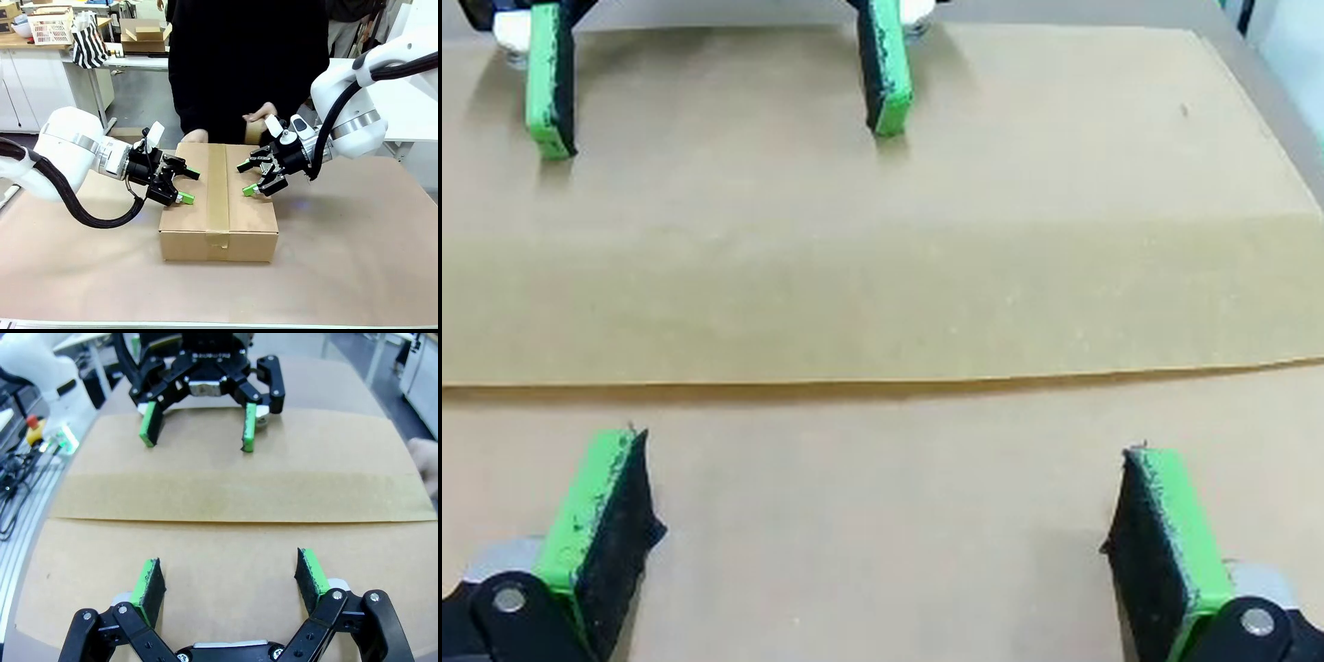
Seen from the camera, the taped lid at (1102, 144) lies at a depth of 0.23 m.
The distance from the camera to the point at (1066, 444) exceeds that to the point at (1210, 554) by 0.05 m.
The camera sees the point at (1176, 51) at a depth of 0.27 m.
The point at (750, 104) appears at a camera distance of 0.24 m.
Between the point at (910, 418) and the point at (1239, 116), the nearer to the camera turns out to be the point at (910, 418).
